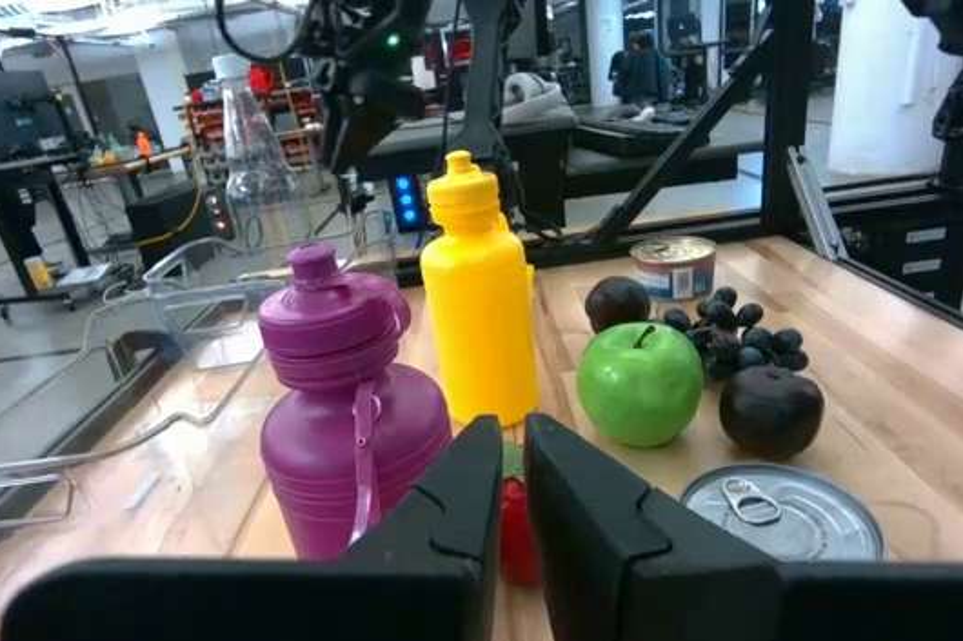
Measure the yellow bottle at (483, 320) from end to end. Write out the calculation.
Physical size ≈ 19.3 cm
Edge pixels: (454, 153), (502, 421)
Size in pixels = √((502 - 454)² + (421 - 153)²) = 272 px
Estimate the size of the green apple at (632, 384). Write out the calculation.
Physical size ≈ 7.6 cm
Edge pixels: (578, 384), (702, 384)
Size in pixels = 702 - 578 = 124 px
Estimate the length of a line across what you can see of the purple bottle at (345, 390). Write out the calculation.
Physical size ≈ 5.6 cm
Edge pixels: (265, 421), (410, 367)
Size in pixels = √((410 - 265)² + (421 - 367)²) = 155 px
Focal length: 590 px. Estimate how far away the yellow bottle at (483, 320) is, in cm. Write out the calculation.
Distance = focal length × physical size / size in pixels = 590 × 19.3 / 272 = 41.9 cm
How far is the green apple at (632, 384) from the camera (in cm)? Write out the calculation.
Distance = focal length × physical size / size in pixels = 590 × 7.6 / 124 = 36.2 cm
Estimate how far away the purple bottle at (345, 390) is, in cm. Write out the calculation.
Distance = focal length × physical size / size in pixels = 590 × 5.6 / 155 = 21.3 cm
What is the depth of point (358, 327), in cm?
19.1
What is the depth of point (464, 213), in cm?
38.3
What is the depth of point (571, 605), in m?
0.08
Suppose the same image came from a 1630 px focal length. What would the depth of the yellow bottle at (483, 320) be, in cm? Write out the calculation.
Distance = focal length × physical size / size in pixels = 1630 × 19.3 / 272 = 115.7 cm
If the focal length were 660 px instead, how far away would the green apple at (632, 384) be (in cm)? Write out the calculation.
Distance = focal length × physical size / size in pixels = 660 × 7.6 / 124 = 40.5 cm
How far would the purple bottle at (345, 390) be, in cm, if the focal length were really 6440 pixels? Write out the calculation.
Distance = focal length × physical size / size in pixels = 6440 × 5.6 / 155 = 232.7 cm
